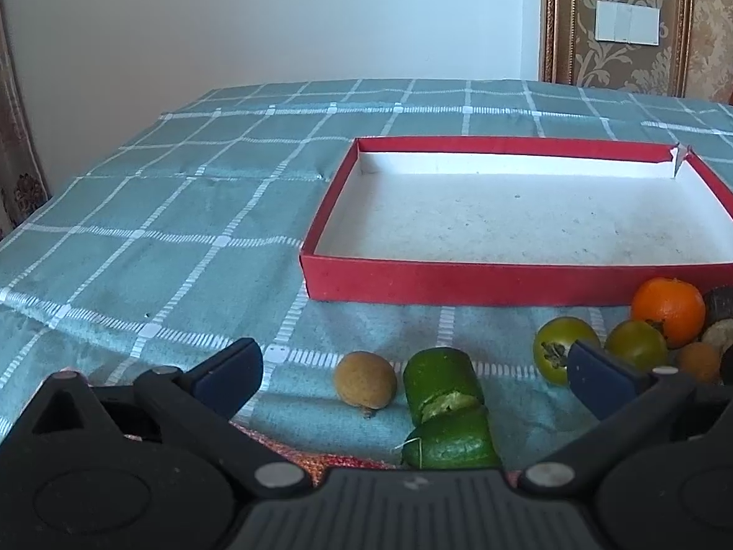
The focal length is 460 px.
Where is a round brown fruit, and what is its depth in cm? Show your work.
Pixel: (363, 383)
Edge pixels: (336, 366), (395, 395)
Apparent span = √((395 - 336)² + (395 - 366)²) = 66 px
Actual span ≈ 3.0 cm
Distance = focal length · actual span / apparent span = 460 · 3.0 / 66 = 20.9 cm
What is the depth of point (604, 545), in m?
0.043
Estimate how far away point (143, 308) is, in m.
0.264
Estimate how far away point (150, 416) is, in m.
0.079
